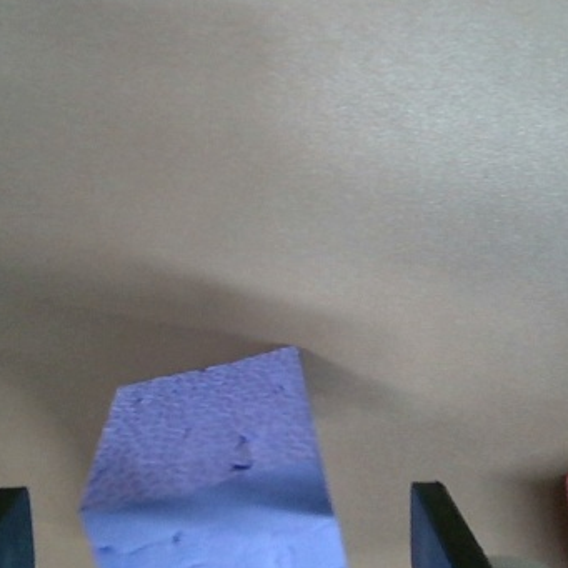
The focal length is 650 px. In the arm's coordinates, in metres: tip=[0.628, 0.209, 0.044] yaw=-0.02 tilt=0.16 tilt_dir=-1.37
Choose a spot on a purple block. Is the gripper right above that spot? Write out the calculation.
Purple block: at (207, 517)
Where the gripper would land: (223, 492)
Error right in the picture: about -0.003 m
Error up in the picture: about 0.003 m
Picture right, in the arm's axes = (cos(yaw), sin(yaw)) = (cos(-0.02), sin(-0.02)) = (1.000, -0.020)
Picture up, in the arm's axes = (-sin(yaw), cos(yaw)) = (0.020, 1.000)
Move = error right * picture right + error up * picture up = -0.003 * (1.000, -0.020) + 0.003 * (0.020, 1.000) = (-0.003, 0.003) m
Target = tip + move = (0.628, 0.209) + (-0.003, 0.003) = (0.625, 0.212) m
Distance to move = sqrt((-0.003)^2 + 0.003^2) = 0.004 m
Lined up (within 0.02 m)? 0.004 < 0.02, so yes
